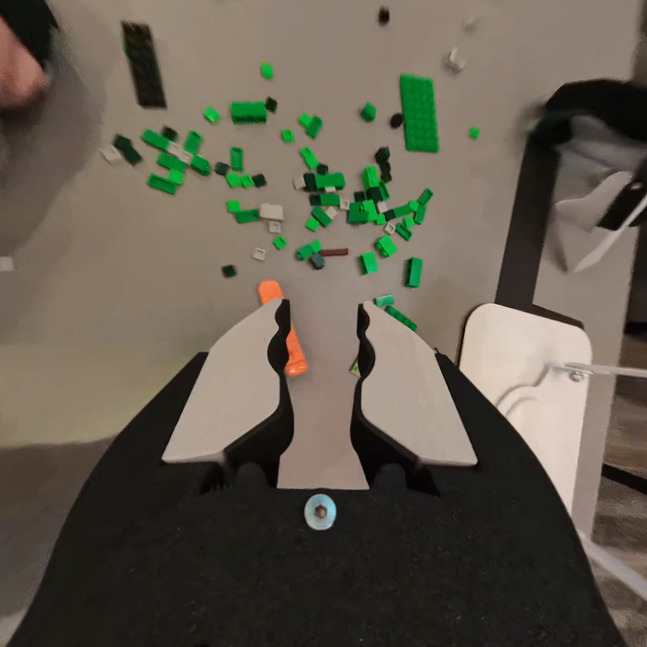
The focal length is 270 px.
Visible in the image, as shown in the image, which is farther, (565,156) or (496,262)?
(565,156)

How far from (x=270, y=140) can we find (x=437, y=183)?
0.493 feet

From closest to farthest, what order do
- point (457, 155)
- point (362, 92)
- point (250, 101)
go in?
point (250, 101)
point (362, 92)
point (457, 155)

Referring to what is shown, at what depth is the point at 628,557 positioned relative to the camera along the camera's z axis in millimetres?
1445

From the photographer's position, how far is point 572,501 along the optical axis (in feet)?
0.949

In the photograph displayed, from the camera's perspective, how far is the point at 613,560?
0.201 meters

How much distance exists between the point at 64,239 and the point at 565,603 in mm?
255

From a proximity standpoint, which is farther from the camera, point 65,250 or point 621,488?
point 621,488

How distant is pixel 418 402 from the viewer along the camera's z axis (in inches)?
2.97

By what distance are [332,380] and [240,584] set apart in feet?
0.585

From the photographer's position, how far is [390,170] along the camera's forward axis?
23.1cm

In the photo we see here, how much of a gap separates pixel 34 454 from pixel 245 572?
0.680 ft

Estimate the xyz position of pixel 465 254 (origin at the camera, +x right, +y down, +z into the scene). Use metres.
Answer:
(0.134, -0.065, 0.255)

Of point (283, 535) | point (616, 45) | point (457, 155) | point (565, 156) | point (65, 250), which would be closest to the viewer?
point (283, 535)

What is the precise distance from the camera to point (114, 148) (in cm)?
17.6

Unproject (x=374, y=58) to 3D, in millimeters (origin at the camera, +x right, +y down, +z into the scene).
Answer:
(44, -224, 231)

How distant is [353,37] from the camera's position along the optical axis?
22.6 centimetres

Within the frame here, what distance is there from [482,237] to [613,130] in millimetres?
132

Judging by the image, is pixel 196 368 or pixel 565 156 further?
pixel 565 156

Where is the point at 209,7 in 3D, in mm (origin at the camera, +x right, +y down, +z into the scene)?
(-81, -226, 195)

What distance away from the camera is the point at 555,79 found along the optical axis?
292 millimetres

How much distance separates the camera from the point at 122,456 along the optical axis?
62 millimetres

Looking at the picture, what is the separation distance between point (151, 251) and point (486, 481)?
21.2cm
